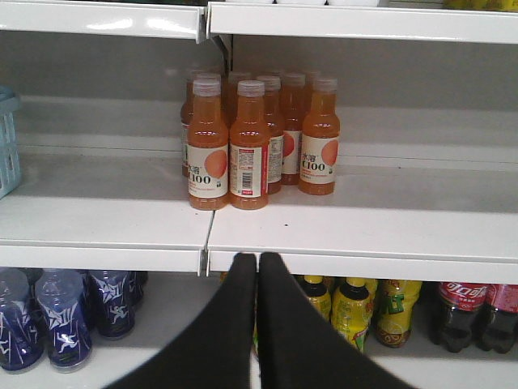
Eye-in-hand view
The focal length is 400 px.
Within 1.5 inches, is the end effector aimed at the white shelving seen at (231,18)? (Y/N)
N
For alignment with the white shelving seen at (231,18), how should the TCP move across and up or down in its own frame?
left by 0.9 inches, up by 3.1 inches
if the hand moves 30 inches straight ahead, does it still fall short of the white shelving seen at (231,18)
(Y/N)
N
